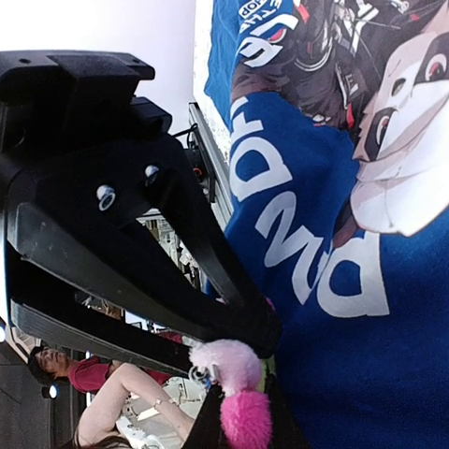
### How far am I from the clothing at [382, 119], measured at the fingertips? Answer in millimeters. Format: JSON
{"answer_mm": 112}

